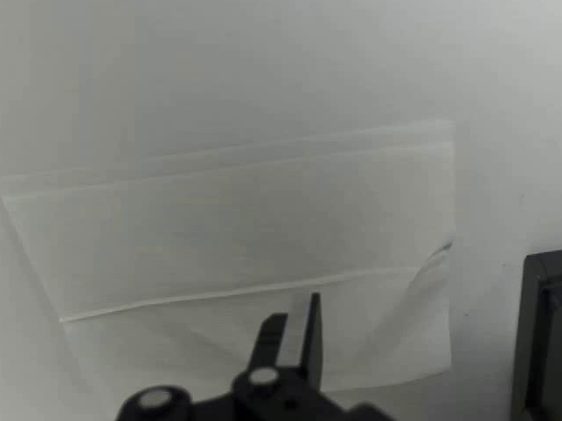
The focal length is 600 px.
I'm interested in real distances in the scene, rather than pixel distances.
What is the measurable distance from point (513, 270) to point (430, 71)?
0.393 feet

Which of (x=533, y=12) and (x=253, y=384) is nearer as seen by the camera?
(x=253, y=384)

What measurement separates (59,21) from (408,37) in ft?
0.426

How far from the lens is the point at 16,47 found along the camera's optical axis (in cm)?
23.8

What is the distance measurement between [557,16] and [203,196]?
0.548ft

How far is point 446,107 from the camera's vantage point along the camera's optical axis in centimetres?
25.3

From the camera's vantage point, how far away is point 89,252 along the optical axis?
284 mm

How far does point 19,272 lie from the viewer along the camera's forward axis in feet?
0.948

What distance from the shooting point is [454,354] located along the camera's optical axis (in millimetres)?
329

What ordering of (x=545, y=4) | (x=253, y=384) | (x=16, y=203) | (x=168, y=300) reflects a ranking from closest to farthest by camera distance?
(x=253, y=384) → (x=545, y=4) → (x=16, y=203) → (x=168, y=300)

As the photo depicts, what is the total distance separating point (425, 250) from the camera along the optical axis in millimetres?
289

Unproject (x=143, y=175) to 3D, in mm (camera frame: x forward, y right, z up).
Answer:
(266, -57, 14)

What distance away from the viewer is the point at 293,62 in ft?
0.794

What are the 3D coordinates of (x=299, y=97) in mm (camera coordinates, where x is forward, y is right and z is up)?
(250, 8, 46)

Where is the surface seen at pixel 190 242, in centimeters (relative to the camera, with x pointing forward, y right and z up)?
(28.3, -4.1, -1.5)

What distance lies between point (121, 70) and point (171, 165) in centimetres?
4.3

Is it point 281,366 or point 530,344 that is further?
point 530,344

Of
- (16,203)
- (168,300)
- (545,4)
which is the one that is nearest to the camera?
(545,4)

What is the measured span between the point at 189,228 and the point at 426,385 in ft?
0.552

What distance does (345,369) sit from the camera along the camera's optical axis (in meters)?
0.328

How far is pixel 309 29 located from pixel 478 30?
0.068 metres

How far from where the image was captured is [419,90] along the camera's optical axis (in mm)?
249
